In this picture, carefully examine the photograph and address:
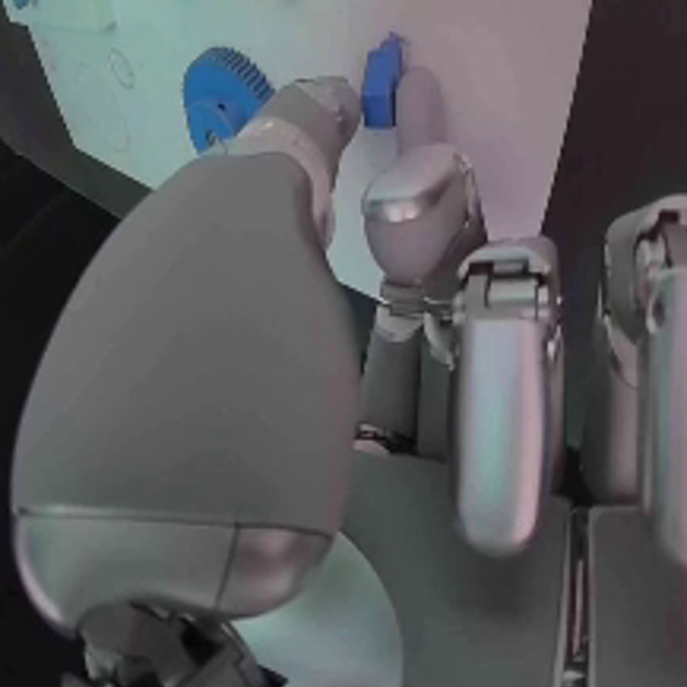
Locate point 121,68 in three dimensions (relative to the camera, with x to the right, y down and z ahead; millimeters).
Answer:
(-146, -135, 232)

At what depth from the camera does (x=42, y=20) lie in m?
0.217

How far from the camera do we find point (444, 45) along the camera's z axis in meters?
0.128

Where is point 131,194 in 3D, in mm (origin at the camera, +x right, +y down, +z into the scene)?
(-203, -105, 372)

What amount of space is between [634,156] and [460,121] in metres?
0.065

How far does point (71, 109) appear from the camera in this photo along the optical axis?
0.317m

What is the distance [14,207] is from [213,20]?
1188 millimetres

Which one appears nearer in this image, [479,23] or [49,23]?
[479,23]

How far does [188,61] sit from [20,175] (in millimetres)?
1181

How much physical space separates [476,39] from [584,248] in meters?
0.086

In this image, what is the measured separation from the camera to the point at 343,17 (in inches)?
5.44

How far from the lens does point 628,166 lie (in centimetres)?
12.8

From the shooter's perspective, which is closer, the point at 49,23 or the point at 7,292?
the point at 49,23

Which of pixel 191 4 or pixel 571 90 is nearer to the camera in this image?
pixel 571 90

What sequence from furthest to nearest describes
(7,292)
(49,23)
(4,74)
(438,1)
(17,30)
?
(7,292) > (4,74) > (17,30) > (49,23) > (438,1)

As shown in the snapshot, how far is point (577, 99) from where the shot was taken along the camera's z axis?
120 mm

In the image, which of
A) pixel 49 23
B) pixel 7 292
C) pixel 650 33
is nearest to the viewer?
pixel 650 33

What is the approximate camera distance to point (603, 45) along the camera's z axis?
0.339 ft

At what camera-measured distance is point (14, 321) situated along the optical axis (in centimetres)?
82.4

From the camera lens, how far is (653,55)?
0.320 ft

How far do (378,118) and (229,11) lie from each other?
3.48 inches

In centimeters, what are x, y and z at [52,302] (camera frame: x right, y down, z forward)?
(-64.8, -4.0, 84.5)

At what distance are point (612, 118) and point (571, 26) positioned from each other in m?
0.031
